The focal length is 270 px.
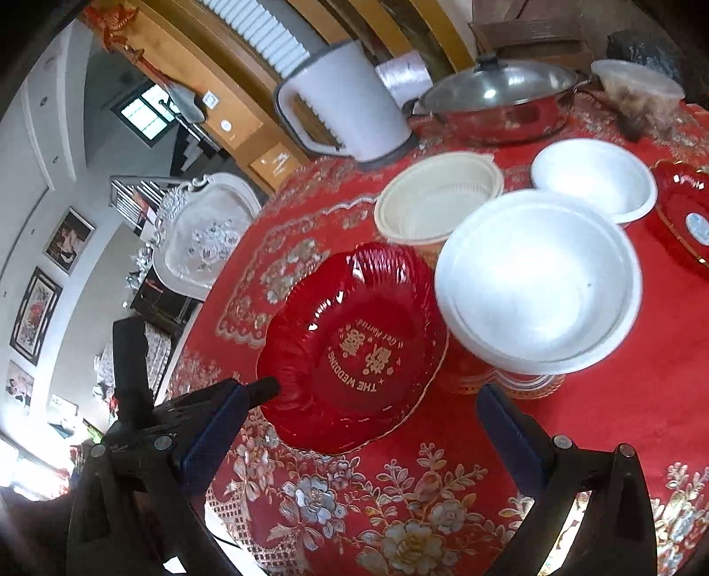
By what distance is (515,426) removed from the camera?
2.95 inches

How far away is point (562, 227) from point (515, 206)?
44 millimetres

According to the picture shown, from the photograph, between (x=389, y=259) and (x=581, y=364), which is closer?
(x=581, y=364)

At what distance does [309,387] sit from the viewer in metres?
0.273

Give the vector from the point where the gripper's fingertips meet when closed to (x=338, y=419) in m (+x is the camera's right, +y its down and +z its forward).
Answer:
(-0.021, 0.069, 0.103)

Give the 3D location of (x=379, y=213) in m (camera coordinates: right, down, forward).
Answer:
(0.021, -0.102, 0.296)

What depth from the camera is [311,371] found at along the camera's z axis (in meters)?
0.287

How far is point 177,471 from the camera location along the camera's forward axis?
5.4cm

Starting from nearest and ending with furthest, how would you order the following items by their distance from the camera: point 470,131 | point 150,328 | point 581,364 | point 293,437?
point 581,364, point 293,437, point 470,131, point 150,328

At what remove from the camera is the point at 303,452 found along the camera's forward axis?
24.2cm

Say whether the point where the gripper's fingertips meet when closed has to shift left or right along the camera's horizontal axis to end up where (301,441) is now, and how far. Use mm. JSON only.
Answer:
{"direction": "left", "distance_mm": 50}

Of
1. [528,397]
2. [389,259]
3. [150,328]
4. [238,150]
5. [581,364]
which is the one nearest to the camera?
[581,364]

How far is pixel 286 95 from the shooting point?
0.354m

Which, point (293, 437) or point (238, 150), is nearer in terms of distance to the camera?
point (293, 437)

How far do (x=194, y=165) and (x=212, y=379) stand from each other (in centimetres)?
373.9

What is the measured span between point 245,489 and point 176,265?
0.895 meters

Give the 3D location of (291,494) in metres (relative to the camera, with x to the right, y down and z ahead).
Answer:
(-0.071, 0.193, 0.221)

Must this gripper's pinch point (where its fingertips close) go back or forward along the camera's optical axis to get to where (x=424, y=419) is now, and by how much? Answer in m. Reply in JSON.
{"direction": "forward", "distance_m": 0.069}

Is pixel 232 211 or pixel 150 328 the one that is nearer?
pixel 232 211

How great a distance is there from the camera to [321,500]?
0.202m

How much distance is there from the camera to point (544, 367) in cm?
12.0

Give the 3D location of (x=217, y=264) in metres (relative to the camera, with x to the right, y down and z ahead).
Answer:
(-0.553, -0.154, 0.941)

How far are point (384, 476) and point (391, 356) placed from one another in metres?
0.108

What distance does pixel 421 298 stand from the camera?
241 mm

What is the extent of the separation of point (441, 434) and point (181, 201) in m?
1.066

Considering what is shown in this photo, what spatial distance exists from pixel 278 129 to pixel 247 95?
0.748 feet

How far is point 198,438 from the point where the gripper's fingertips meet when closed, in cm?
8.1
